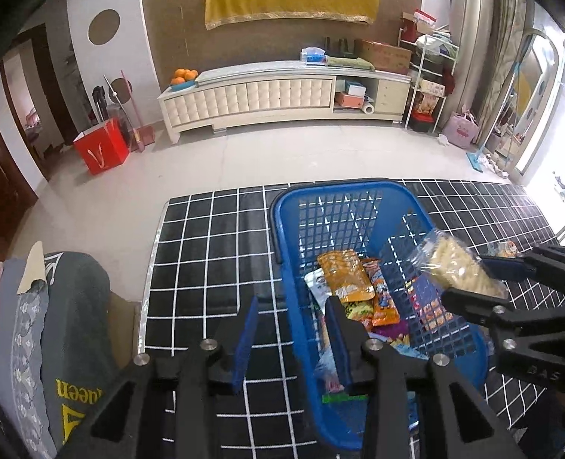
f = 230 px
From where this photo was taken, how far away is the surface at (397, 237)?
27.6 cm
From where this photo was taken, how far away is the surface at (344, 207)?
27.6 cm
From where this photo was taken, how far away is the surface at (268, 319)?
28.6 cm
From where this photo was taken, how far away is the surface at (141, 267)?
84.3 cm
